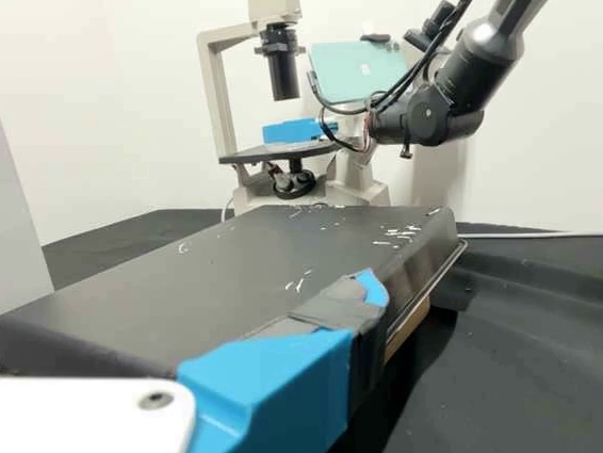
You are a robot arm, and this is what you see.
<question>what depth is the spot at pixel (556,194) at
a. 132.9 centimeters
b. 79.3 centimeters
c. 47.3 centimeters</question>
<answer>b</answer>
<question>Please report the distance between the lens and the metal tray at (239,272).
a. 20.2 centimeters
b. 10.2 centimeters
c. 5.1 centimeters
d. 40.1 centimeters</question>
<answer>d</answer>
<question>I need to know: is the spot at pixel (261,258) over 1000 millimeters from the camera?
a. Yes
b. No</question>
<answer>b</answer>
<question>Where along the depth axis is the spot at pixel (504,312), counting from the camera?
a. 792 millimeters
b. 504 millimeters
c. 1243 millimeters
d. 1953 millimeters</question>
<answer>b</answer>
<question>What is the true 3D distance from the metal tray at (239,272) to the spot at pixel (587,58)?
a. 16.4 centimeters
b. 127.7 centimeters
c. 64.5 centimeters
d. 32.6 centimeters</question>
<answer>c</answer>
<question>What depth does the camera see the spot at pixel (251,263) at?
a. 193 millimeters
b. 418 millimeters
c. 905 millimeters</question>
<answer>b</answer>
